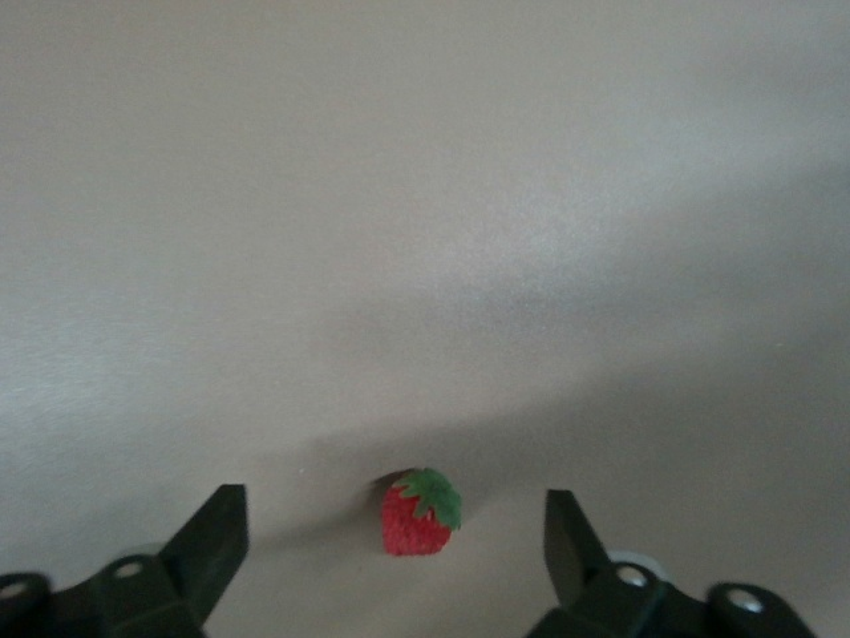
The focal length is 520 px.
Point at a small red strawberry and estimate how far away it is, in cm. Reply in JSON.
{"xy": [420, 512], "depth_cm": 19.4}
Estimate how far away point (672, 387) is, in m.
0.243
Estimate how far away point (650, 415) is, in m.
0.240
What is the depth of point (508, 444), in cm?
22.4
